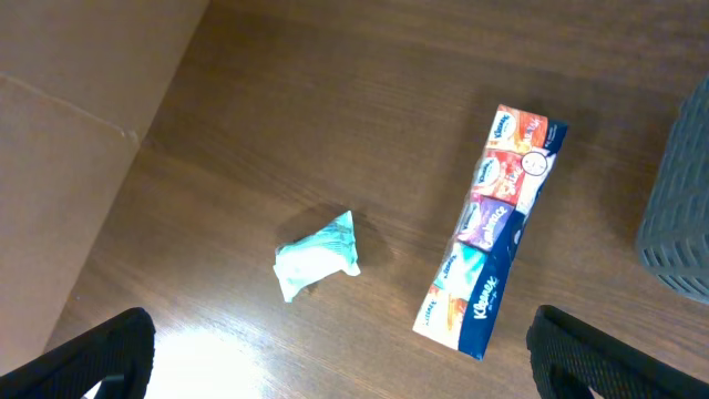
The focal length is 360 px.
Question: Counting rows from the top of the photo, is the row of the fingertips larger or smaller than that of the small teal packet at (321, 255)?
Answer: The row number is larger for the fingertips.

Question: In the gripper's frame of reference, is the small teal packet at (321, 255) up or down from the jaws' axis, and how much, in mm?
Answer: Shift 179 millimeters down.

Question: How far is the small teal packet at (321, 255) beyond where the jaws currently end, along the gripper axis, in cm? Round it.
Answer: The small teal packet at (321, 255): 29 centimeters.

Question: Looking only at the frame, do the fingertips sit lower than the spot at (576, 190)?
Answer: Yes.

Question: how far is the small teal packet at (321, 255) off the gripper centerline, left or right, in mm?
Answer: Approximately 40 millimeters to the left.

